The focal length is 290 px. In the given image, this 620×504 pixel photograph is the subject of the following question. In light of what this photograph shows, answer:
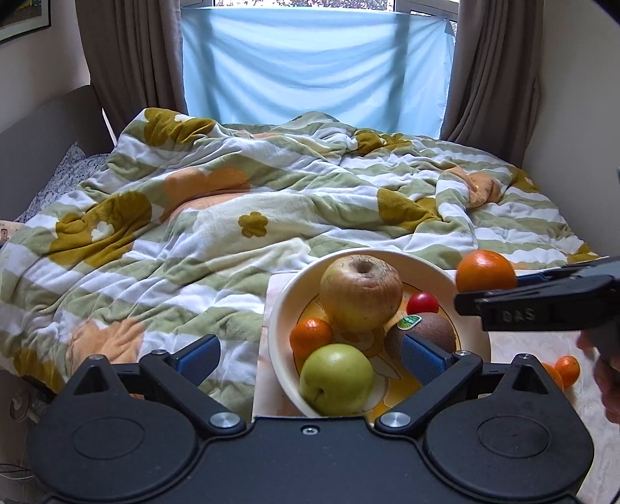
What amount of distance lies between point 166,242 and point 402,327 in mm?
600

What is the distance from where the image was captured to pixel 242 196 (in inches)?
26.23

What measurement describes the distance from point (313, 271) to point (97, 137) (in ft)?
4.40

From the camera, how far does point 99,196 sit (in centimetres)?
65.0

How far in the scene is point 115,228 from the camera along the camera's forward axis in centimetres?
63.3

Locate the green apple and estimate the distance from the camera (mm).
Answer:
[336,379], 182 mm

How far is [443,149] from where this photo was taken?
101.5 cm

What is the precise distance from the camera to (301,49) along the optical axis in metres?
1.02

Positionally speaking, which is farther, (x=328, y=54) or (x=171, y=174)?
(x=328, y=54)

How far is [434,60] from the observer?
3.354 feet

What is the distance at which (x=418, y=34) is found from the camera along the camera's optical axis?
3.053 ft

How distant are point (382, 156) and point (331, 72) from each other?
57.0 centimetres

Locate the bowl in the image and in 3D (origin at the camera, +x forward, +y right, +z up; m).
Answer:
(471, 333), at (0.235, 0.151, -0.059)

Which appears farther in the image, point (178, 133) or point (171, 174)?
point (178, 133)

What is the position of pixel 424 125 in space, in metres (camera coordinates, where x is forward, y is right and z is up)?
(1.287, 0.597, 0.760)

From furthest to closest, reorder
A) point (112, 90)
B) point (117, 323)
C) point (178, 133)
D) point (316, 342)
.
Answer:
1. point (112, 90)
2. point (178, 133)
3. point (117, 323)
4. point (316, 342)

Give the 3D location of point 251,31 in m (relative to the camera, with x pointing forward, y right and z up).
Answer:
(0.946, -0.263, 1.076)

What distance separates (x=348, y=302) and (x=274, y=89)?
4.292ft

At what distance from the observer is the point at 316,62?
3.515 feet
